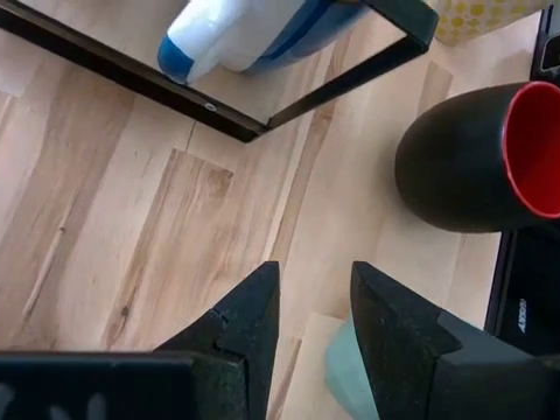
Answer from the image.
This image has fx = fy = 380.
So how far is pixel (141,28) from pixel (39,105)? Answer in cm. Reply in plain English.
Estimated: 7.5 centimetres.

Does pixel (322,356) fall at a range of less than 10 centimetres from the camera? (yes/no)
no

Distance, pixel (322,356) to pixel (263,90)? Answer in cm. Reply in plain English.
About 19.0 centimetres.

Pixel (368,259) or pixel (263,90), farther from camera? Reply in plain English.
I'd go with pixel (368,259).

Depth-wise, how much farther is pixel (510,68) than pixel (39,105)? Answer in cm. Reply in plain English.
Just about 16.8 centimetres.

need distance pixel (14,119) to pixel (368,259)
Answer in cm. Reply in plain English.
I get 25.1 centimetres.

